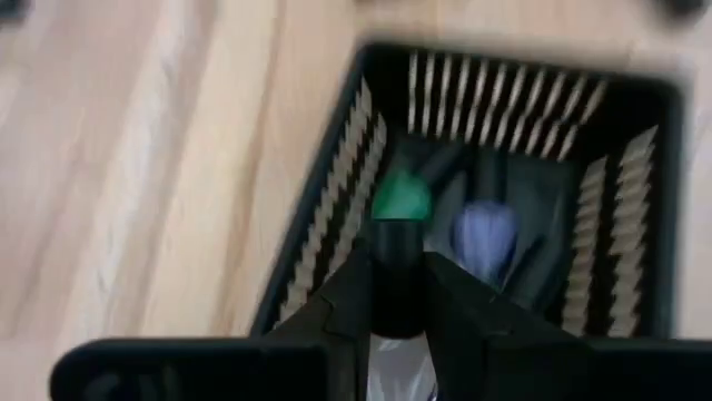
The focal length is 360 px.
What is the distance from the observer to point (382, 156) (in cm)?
17.5

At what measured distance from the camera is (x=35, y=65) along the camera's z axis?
0.822 ft

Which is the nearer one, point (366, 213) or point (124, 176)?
point (366, 213)

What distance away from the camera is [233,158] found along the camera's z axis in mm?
198

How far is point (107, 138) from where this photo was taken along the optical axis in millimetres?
217

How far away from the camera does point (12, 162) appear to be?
8.77 inches

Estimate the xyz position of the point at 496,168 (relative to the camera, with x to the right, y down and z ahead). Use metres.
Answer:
(0.066, -0.016, 0.168)

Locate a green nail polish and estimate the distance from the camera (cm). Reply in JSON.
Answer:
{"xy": [402, 199], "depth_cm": 16.3}

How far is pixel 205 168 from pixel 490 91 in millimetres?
150

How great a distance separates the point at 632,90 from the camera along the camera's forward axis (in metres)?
0.124

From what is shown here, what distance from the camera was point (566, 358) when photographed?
4.0 cm

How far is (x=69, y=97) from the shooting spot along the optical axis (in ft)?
0.768

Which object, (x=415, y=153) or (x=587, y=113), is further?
(x=415, y=153)

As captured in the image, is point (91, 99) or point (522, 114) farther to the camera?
point (91, 99)

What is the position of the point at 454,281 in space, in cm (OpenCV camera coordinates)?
(2.2, 1.8, 8.1)

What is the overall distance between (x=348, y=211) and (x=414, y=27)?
12.6 centimetres

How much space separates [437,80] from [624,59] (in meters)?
0.109

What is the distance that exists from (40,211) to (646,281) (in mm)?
289
